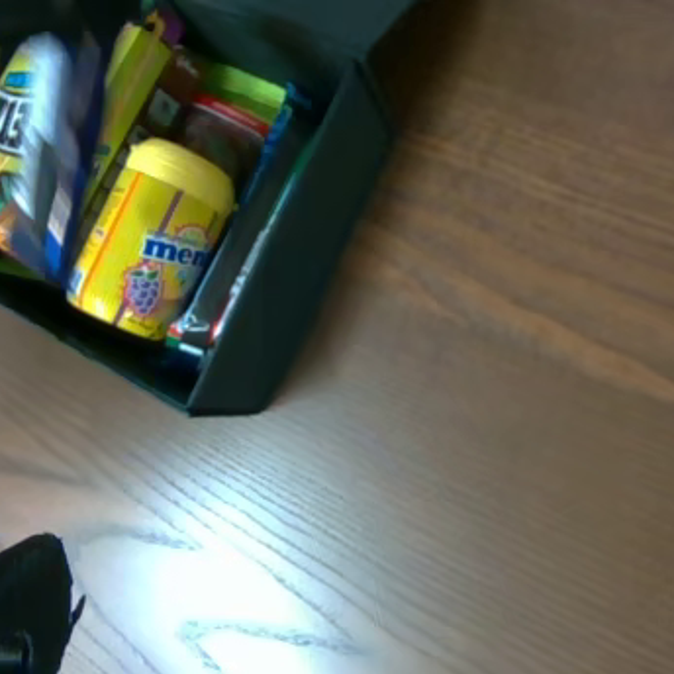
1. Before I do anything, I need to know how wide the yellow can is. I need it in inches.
2.2in
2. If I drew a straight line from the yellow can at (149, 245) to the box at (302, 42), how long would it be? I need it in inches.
4.8in
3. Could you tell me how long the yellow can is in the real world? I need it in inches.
3.6in
